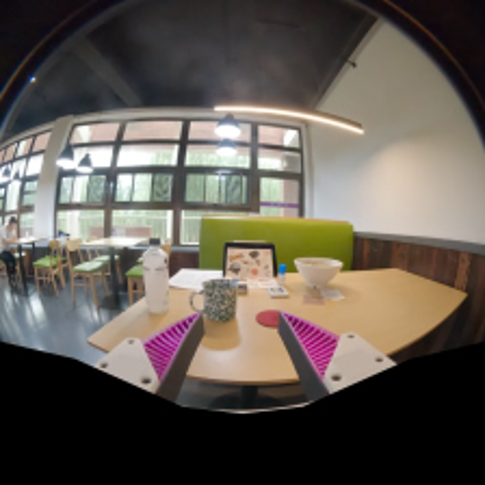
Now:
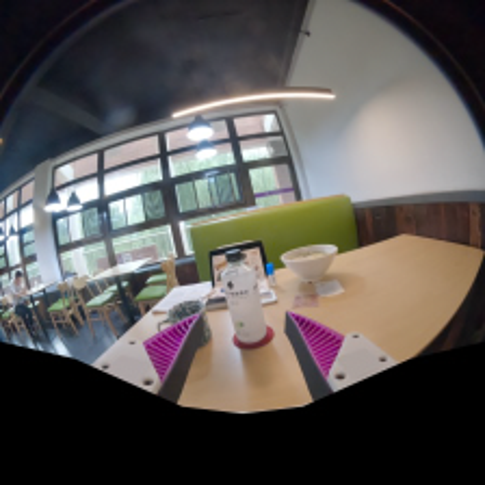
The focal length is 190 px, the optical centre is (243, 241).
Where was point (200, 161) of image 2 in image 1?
[213, 157]
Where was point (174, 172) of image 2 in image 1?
[188, 161]
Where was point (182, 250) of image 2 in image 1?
[178, 238]
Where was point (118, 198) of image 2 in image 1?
[128, 171]
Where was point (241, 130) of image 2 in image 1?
[262, 138]
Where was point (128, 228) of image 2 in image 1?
[131, 204]
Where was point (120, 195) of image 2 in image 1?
[131, 170]
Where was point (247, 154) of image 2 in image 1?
[262, 162]
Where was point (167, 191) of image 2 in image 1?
[178, 178]
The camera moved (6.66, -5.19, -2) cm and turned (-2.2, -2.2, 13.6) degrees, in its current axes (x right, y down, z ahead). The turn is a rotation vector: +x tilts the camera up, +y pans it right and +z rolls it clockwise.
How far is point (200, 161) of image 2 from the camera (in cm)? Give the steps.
Match in image 1: (213, 157)
Lens distortion: too large to triangulate
Depth ≈ 311.0 cm
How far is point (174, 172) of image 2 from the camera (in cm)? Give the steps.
Match in image 1: (188, 161)
Lens distortion: too large to triangulate
Depth ≈ 305.5 cm
